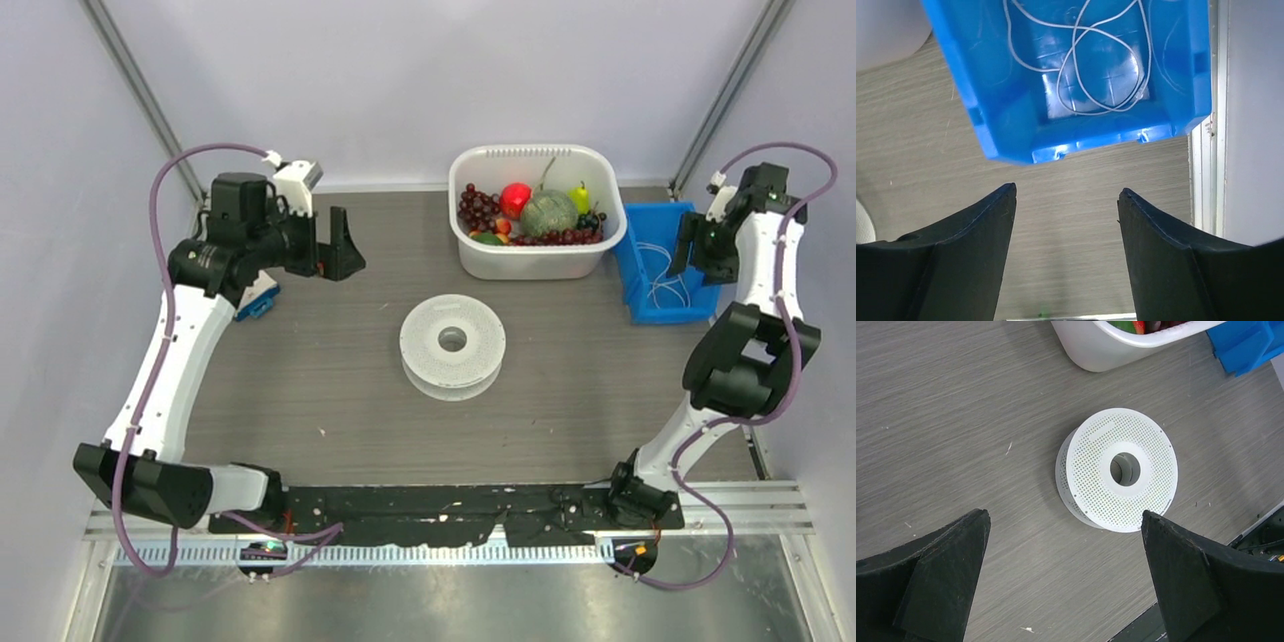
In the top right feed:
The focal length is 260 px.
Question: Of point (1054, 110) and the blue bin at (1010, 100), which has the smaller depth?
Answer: the blue bin at (1010, 100)

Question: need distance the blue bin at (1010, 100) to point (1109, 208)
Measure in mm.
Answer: approximately 186 mm

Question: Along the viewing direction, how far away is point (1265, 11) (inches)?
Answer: approximately 8.8 in

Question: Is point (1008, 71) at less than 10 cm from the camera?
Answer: no

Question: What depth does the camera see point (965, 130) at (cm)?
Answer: approximately 30.0 cm

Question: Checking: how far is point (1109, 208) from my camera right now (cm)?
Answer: approximately 33.1 cm

